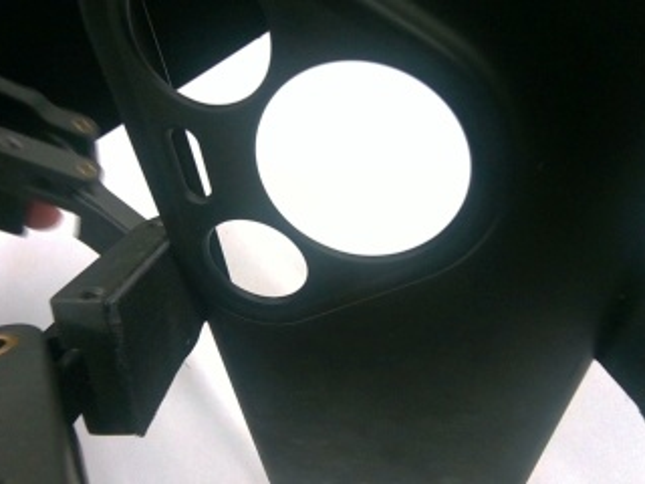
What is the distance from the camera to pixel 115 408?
2.89 inches

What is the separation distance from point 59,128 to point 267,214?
0.425 feet

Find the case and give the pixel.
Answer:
(446, 202)

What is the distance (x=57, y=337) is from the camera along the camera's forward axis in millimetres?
72

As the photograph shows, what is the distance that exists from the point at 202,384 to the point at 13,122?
0.153 meters

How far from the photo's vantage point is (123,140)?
0.433m

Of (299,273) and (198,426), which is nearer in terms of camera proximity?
(198,426)

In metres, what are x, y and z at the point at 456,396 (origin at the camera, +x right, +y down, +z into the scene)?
(0.028, 0.033, 0.091)

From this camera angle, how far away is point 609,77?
50 mm

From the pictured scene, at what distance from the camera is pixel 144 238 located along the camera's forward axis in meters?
0.086

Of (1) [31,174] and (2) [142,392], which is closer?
(2) [142,392]

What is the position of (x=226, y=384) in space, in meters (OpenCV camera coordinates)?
(-0.051, 0.077, 0.239)

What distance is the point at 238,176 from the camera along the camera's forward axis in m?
0.072

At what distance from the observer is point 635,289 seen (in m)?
0.073

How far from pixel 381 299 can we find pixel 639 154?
1.75 inches

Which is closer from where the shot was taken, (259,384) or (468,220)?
(468,220)

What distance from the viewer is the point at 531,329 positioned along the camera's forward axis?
77mm

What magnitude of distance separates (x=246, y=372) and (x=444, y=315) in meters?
0.045
